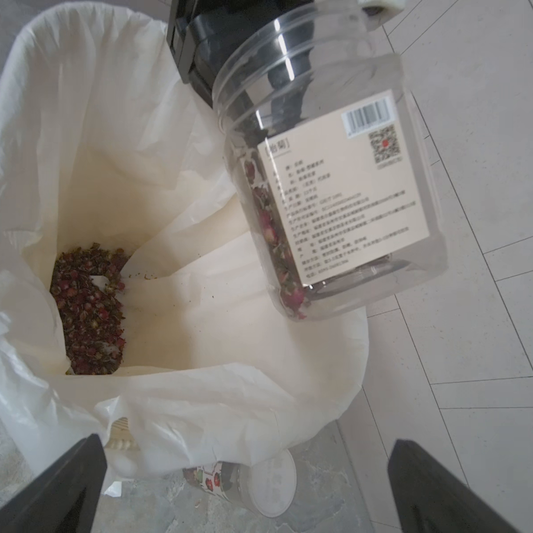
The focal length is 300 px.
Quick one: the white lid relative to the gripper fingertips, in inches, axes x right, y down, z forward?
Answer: (1.0, 5.4, 8.1)
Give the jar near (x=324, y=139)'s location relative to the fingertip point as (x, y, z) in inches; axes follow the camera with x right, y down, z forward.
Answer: (1.2, -4.0, 0.8)
